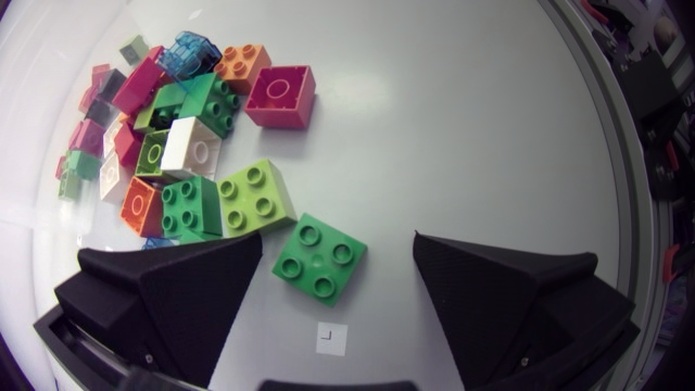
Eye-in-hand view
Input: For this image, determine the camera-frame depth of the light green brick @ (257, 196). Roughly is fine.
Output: 4 inches
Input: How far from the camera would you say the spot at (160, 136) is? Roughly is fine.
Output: 5 inches
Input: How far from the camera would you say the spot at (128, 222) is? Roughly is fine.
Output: 5 inches
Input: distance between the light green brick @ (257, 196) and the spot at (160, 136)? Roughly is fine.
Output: 4 inches
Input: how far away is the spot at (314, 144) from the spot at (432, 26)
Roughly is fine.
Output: 5 inches
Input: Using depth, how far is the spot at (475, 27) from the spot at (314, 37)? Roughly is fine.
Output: 5 inches
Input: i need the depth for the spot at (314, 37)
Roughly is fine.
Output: 6 inches
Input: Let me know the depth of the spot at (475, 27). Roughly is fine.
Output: 6 inches
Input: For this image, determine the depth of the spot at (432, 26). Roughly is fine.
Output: 6 inches
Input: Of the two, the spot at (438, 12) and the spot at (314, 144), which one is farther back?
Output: The spot at (438, 12)
